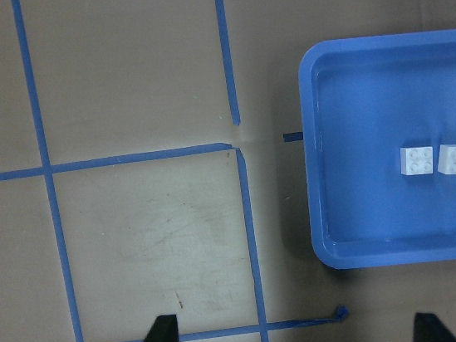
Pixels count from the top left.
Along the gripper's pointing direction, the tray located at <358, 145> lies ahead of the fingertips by 32.6 centimeters.
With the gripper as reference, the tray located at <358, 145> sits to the right.
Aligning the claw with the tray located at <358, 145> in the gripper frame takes 9.7 centimeters right and 6.4 centimeters up.
